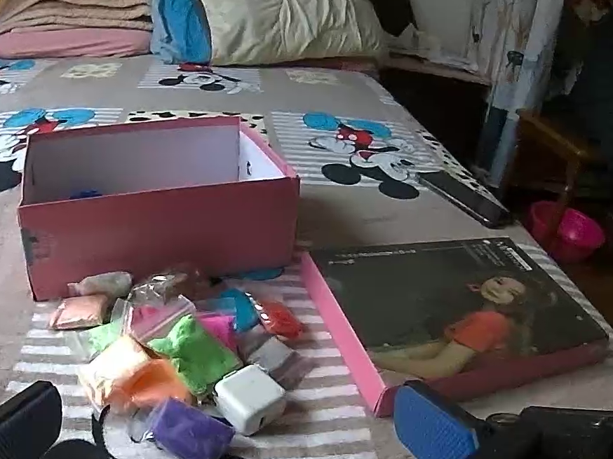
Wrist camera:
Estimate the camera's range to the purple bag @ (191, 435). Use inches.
14.4 in.
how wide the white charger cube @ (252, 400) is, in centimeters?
4.9 cm.
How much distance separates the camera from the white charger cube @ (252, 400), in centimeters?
38.7 cm.
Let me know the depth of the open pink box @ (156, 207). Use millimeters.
489 mm.
